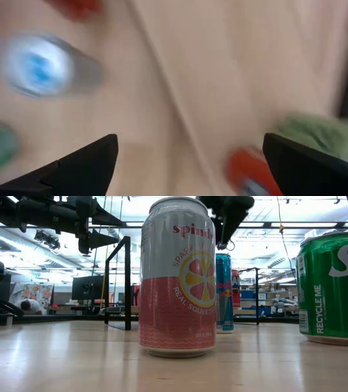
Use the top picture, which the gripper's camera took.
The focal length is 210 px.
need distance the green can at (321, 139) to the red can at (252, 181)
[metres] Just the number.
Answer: 0.089
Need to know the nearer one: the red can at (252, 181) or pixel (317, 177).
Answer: pixel (317, 177)
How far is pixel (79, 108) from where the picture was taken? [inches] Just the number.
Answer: 11.8
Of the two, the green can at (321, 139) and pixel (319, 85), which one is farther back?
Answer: pixel (319, 85)
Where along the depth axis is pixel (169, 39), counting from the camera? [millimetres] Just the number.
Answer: 266
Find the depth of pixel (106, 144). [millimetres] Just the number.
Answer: 90
